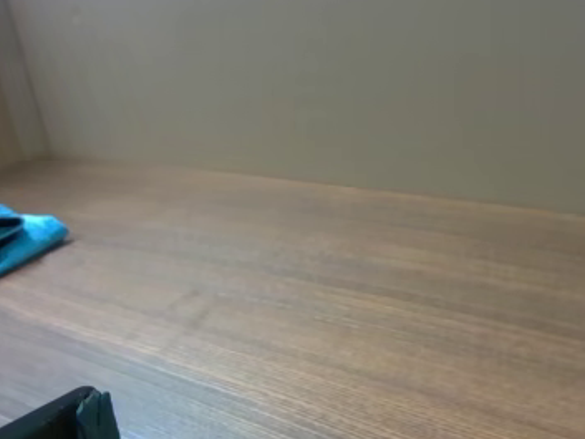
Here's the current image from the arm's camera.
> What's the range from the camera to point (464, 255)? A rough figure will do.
0.52 m.
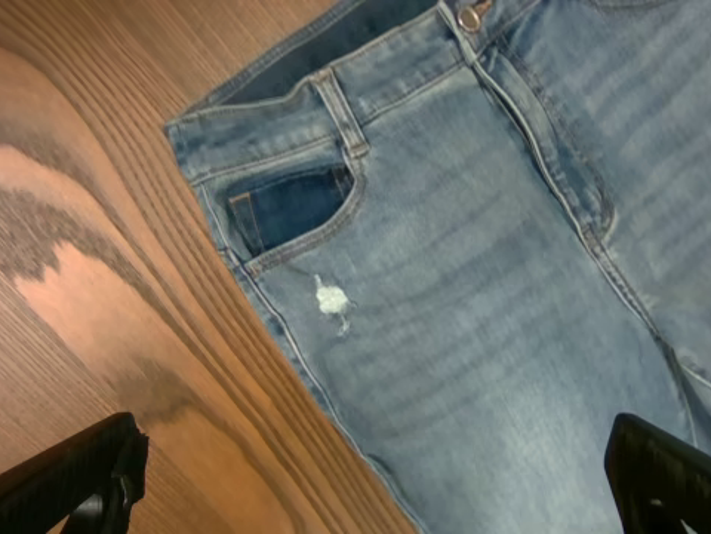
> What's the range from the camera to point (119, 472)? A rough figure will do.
0.09 m.
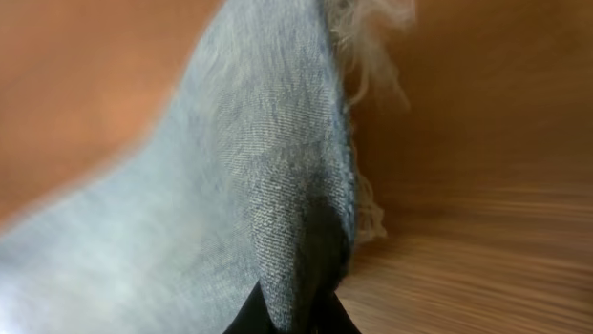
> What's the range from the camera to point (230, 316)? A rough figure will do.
0.20 m.
